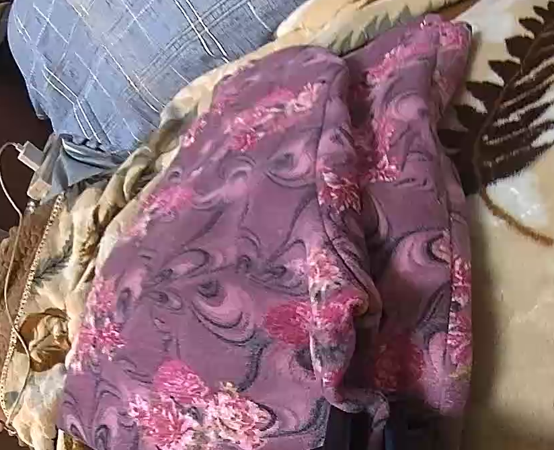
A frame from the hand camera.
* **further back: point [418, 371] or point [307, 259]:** point [307, 259]
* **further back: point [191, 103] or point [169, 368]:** point [191, 103]
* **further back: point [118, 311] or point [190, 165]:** point [190, 165]
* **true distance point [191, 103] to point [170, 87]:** 5.9 cm
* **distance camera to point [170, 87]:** 52.6 cm
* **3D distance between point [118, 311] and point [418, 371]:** 14.0 cm
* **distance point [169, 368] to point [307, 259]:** 7.2 cm
